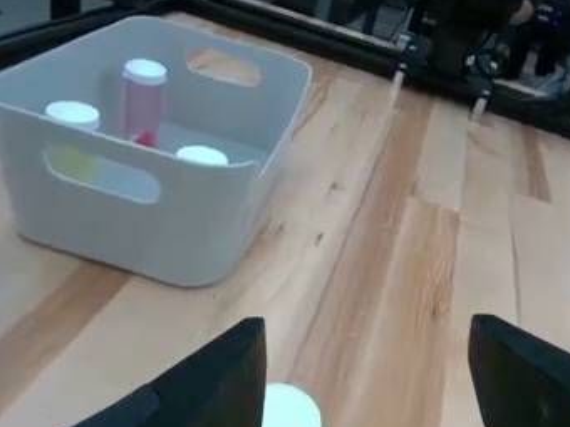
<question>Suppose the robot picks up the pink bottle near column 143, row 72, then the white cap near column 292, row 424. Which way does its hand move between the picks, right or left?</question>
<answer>right</answer>
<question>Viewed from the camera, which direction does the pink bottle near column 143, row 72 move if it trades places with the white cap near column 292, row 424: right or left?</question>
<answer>right</answer>
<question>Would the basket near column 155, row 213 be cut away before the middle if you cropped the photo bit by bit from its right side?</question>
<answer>no</answer>
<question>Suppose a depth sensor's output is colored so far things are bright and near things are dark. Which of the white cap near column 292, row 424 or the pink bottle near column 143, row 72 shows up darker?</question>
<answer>the white cap</answer>
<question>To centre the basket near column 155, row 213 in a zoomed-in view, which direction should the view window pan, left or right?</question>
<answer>left</answer>
